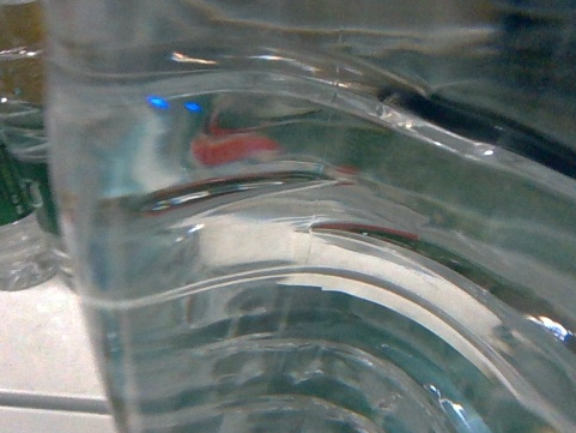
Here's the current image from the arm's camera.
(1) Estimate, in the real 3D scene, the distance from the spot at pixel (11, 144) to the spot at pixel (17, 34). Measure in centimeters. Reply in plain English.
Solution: 6.0 centimetres
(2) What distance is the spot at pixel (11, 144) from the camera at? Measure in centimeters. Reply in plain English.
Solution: The depth is 27.2 centimetres.
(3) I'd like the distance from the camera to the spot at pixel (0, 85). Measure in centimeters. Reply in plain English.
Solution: About 25.8 centimetres.
